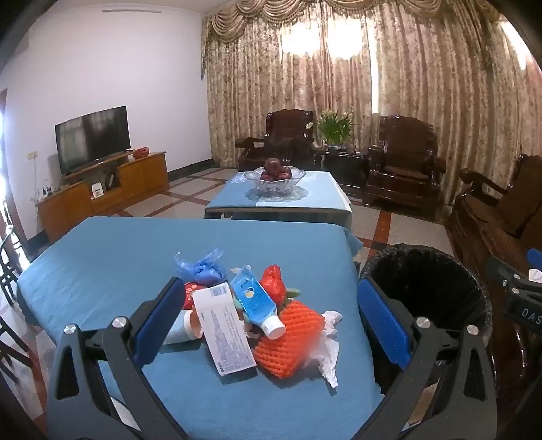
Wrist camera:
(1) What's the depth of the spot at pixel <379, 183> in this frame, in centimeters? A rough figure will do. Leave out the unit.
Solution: 185
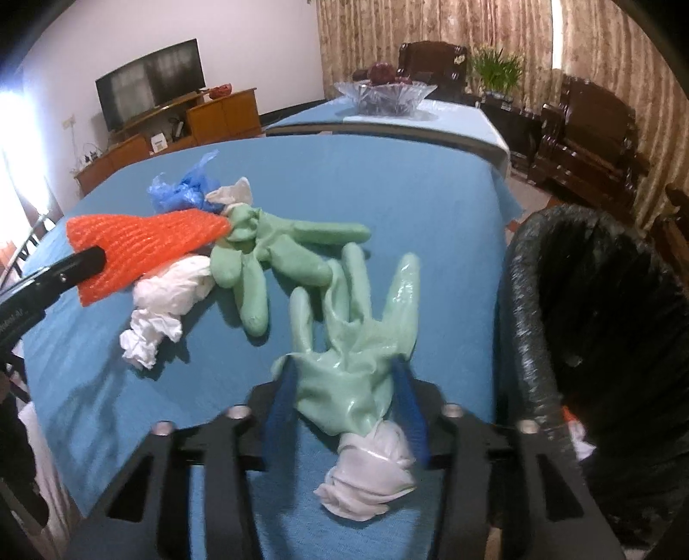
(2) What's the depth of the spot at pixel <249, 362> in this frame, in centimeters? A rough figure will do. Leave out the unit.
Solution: 14
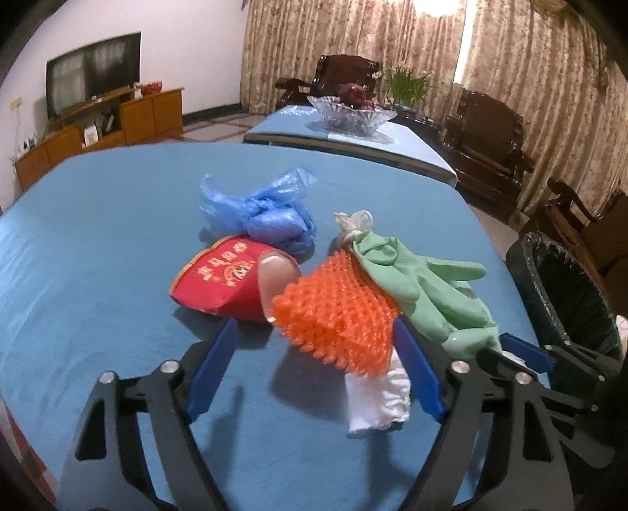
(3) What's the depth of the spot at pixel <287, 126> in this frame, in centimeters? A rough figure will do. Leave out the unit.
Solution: 62
